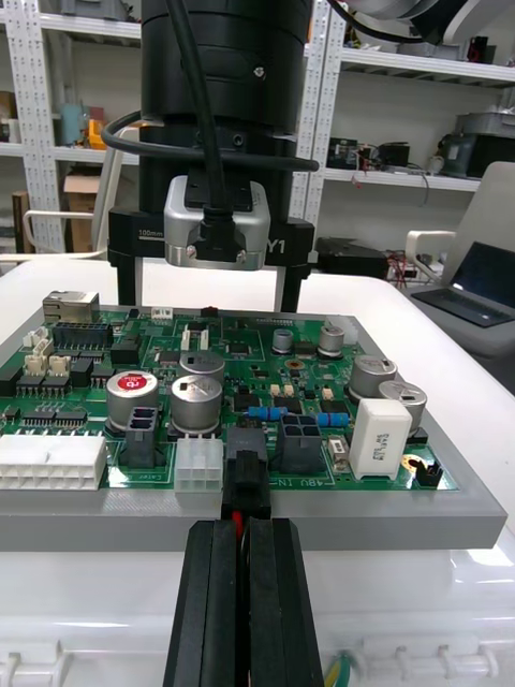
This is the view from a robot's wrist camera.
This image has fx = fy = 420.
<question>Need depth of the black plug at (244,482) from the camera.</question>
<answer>About 11.4 centimeters</answer>
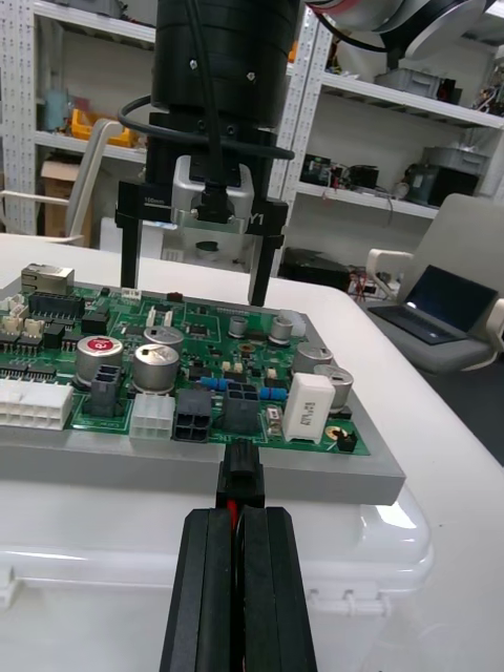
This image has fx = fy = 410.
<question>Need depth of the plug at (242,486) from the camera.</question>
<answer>About 11.4 centimeters</answer>
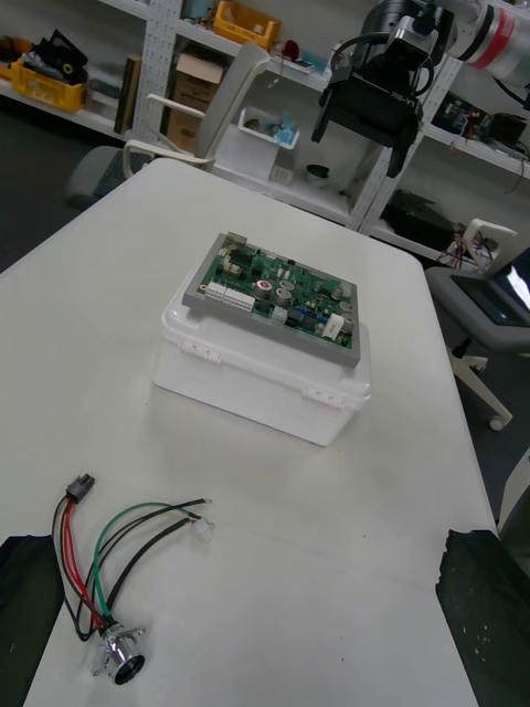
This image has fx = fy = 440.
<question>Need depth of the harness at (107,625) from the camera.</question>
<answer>About 32.7 centimeters</answer>
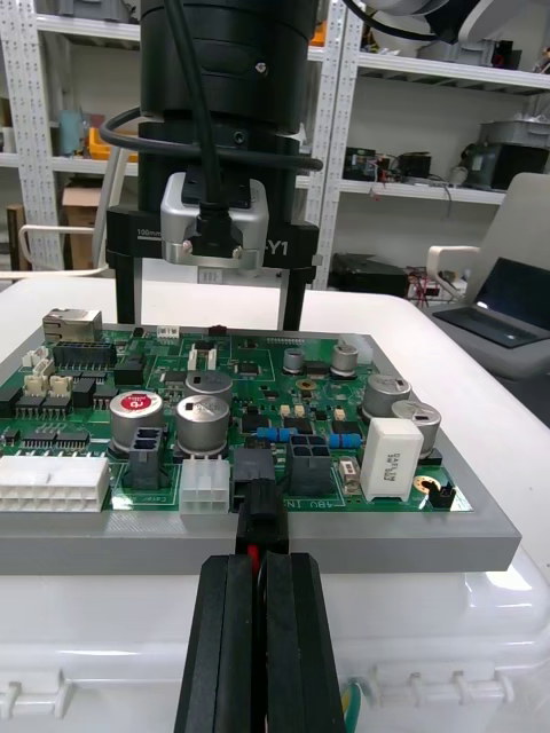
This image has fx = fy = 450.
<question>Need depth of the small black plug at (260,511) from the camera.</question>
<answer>About 11.4 centimeters</answer>
